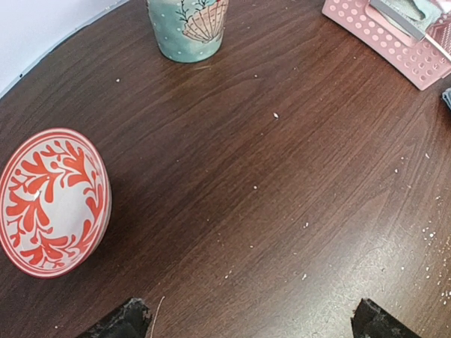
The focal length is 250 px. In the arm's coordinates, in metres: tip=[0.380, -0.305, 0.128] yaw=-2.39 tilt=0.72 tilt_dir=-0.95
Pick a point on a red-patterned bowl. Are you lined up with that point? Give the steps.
Red-patterned bowl: pixel (55, 194)
Spot straight below the gripper: (233, 287)
Error right in the image ≈ -0.167 m
Error up in the image ≈ 0.070 m
Image right, in the arm's axes = (cos(yaw), sin(yaw)) = (cos(-2.39), sin(-2.39)) = (-0.731, -0.683)
Image up, in the arm's axes = (-sin(yaw), cos(yaw)) = (0.683, -0.731)
Move = error right * image right + error up * image up = -0.167 * (-0.731, -0.683) + 0.070 * (0.683, -0.731) = (0.170, 0.063) m
Goal = tip + move = (0.380, -0.305) + (0.170, 0.063) = (0.550, -0.242) m
Distance to move = sqrt(0.170^2 + 0.063^2) = 0.181 m
Lined up (within 0.02 m)? 0.181 >= 0.02, so no
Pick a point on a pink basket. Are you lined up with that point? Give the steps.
Pink basket: pixel (426, 60)
Spot straight below the gripper: (233, 287)
Error right in the image ≈ 0.261 m
Error up in the image ≈ 0.271 m
Image right, in the arm's axes = (cos(yaw), sin(yaw)) = (cos(-2.39), sin(-2.39)) = (-0.731, -0.683)
Image up, in the arm's axes = (-sin(yaw), cos(yaw)) = (0.683, -0.731)
Move = error right * image right + error up * image up = 0.261 * (-0.731, -0.683) + 0.271 * (0.683, -0.731) = (-0.006, -0.376) m
Goal = tip + move = (0.380, -0.305) + (-0.006, -0.376) = (0.374, -0.681) m
Distance to move = sqrt((-0.006)^2 + (-0.376)^2) = 0.376 m
Lined up (within 0.02 m)? 0.376 >= 0.02, so no
